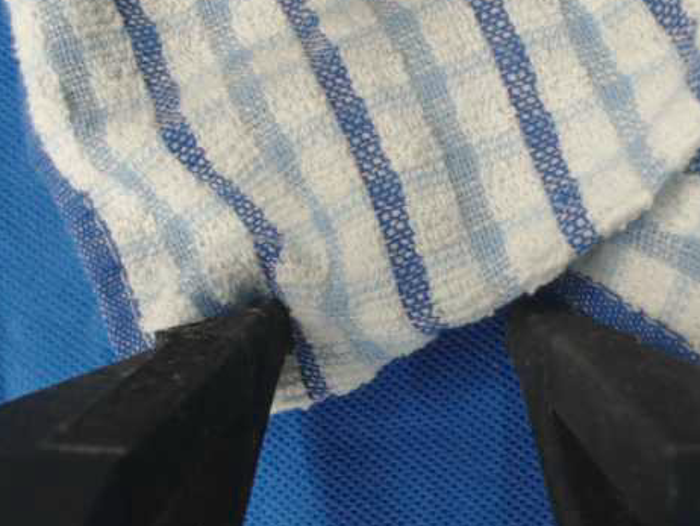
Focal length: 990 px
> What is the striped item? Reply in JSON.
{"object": "towel"}
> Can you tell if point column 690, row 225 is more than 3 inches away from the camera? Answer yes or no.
yes
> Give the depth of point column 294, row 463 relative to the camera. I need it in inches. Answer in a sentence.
The camera is separated from point column 294, row 463 by 6.7 inches.
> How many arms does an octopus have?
Eight.
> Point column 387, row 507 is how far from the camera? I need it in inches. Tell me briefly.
The depth of point column 387, row 507 is 6.6 inches.
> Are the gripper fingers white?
No, they're black.
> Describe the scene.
A close-up shows a white cloth with blue stripes lying bunched on a bright blue textured fabric surface. Two black gripper fingers reach in from the bottom corners, with the cloth's edge near their tips.
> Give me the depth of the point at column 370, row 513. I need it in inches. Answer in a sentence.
The camera depth at the point at column 370, row 513 is 6.6 inches.
